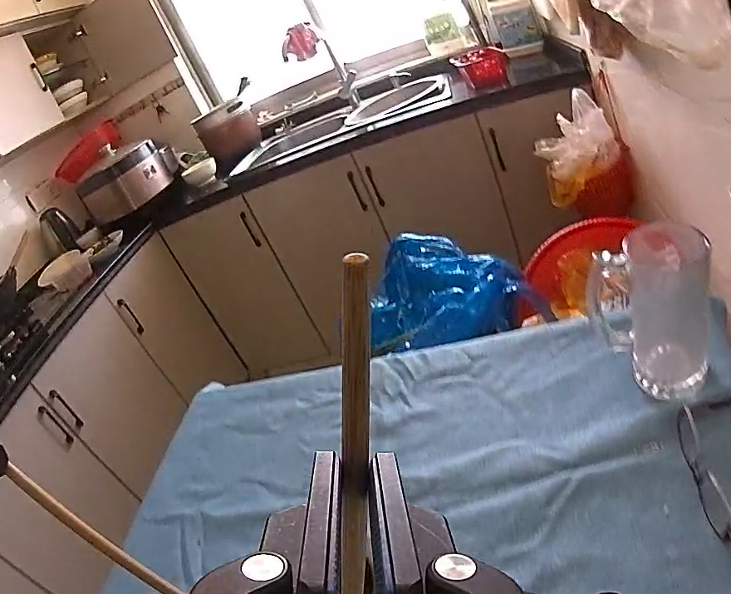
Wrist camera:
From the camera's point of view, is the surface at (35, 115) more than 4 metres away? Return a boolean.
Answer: false
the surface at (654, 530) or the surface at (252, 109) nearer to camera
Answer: the surface at (654, 530)
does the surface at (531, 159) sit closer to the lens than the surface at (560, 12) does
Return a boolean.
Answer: false
